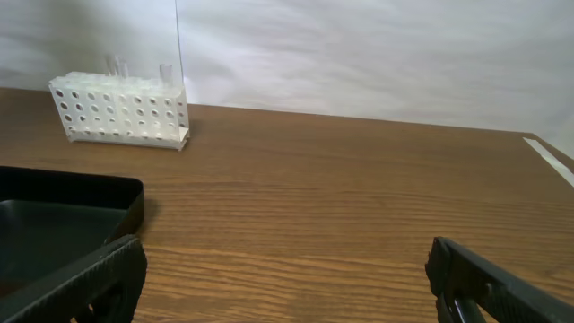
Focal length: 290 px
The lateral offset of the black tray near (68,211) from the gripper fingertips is 258 millimeters to the left.
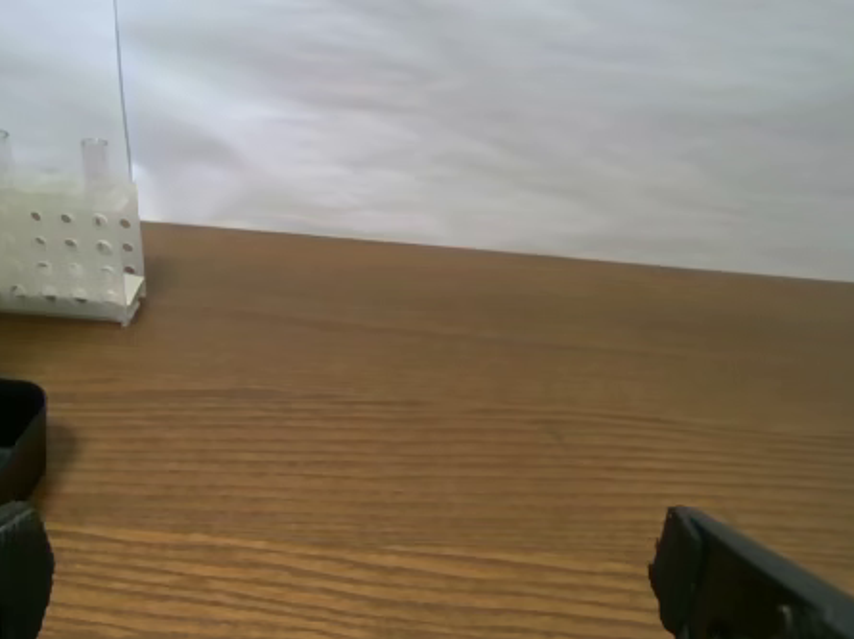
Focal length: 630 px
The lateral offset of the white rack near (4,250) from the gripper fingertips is 264 millimeters to the left.
